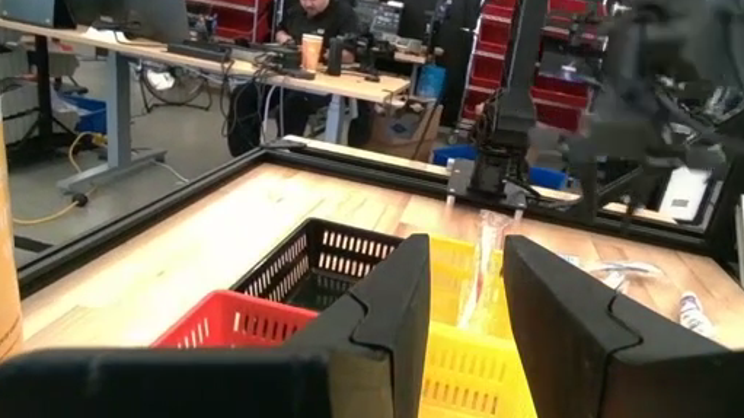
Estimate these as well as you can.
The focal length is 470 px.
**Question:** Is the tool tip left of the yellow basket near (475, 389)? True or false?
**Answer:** true

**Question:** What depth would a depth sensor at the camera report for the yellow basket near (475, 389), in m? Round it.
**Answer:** 0.33 m

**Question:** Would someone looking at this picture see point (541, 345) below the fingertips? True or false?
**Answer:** true

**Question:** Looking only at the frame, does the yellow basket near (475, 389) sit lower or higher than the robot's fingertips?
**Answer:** lower

